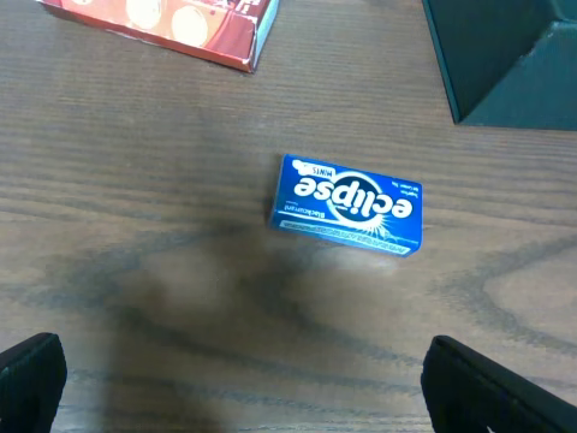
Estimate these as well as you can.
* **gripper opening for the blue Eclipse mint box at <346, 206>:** 3.9 centimetres.
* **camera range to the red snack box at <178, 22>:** 22.9 centimetres.
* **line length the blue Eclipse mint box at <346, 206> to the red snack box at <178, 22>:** 14.5 centimetres.
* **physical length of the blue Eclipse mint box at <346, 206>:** 7.5 centimetres.
